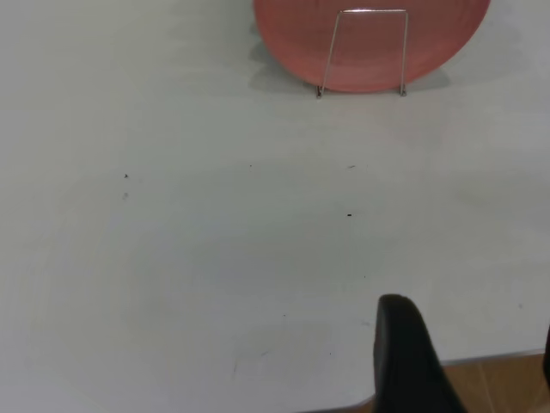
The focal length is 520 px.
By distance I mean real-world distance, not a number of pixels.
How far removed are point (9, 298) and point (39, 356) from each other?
2.40 inches

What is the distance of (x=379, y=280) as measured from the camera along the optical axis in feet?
1.460

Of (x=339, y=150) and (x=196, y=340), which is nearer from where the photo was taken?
(x=196, y=340)

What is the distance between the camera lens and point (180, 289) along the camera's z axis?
449 mm

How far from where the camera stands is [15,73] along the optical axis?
56.6cm

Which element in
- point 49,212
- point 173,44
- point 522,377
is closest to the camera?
point 522,377

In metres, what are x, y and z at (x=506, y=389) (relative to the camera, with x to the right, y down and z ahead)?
(0.171, 0.134, 0.402)

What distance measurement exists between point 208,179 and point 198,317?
0.435 ft

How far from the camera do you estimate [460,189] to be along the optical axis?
1.580 ft

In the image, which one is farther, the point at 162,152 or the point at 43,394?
the point at 162,152

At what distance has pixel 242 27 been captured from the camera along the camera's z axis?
584mm

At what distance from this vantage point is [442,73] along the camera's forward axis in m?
0.543

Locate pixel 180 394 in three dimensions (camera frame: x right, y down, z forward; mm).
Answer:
(-77, 141, 410)

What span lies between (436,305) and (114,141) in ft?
1.106

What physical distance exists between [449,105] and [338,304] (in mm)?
235

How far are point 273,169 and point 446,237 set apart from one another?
168 millimetres

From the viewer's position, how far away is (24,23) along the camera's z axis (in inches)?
23.58

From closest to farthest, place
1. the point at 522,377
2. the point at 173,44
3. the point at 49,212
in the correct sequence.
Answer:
the point at 522,377 → the point at 49,212 → the point at 173,44

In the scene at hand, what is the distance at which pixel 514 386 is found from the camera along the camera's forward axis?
15.86 inches

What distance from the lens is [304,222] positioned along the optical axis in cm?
47.3

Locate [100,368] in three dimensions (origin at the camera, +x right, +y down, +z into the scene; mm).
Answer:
(-143, 124, 422)

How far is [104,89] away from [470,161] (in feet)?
1.226
